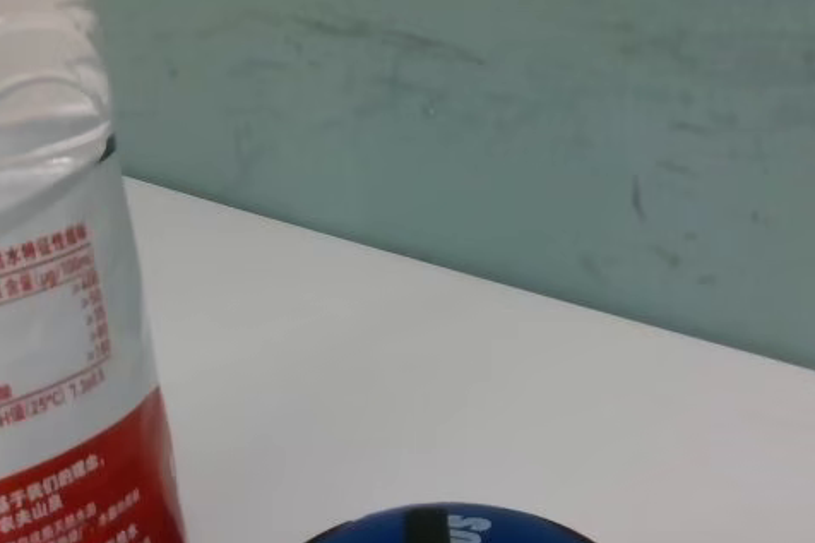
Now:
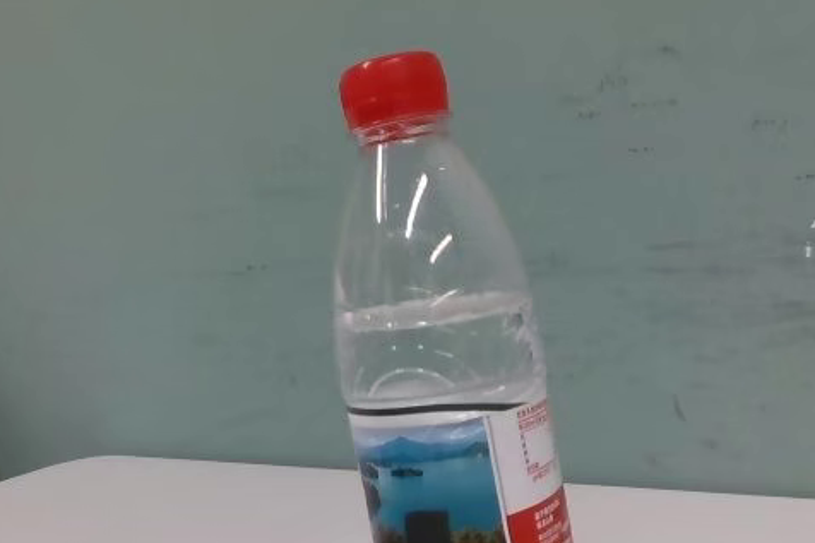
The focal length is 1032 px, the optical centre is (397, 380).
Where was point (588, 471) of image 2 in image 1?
[509, 266]
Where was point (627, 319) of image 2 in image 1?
[589, 47]
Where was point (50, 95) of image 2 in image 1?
out of view
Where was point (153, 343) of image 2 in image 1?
out of view
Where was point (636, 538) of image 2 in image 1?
[518, 391]
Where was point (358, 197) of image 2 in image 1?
out of view
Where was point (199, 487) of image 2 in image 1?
hidden
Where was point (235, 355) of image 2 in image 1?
[113, 30]
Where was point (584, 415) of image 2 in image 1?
[513, 186]
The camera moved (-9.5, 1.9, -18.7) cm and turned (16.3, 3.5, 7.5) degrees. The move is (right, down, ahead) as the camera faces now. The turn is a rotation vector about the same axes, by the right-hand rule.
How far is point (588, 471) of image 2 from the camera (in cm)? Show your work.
In image 1: (509, 266)
Lens distortion: small
Without the rotation = (509, 266) rotated by (-16.3, -3.5, -7.5) degrees = (449, 551)
Disparity in x = 449 − 588 = -139 px
Pixels from centre = 449 − 397 = 52 px
Depth = (focal length × move right − pixels from centre × move ahead) ÷ disparity = (1032 × (-9.5) − 52 × (-18.7)) ÷ (-139) = (-9804 − (-972.4)) ÷ (-139) = -8831.6 ÷ (-139) = 63.5 cm
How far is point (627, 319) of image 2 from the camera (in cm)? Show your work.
In image 1: (589, 47)
Lens distortion: small
Without the rotation = (589, 47) rotated by (-16.3, -3.5, -7.5) degrees = (492, 336)
Disparity in x = 492 − 627 = -135 px
Pixels from centre = 492 − 397 = 95 px
Depth = (focal length × move right − pixels from centre × move ahead) ÷ disparity = (1032 × (-9.5) − 95 × (-18.7)) ÷ (-135) = (-9804 − (-1776.5)) ÷ (-135) = -8027.5 ÷ (-135) = 59.5 cm
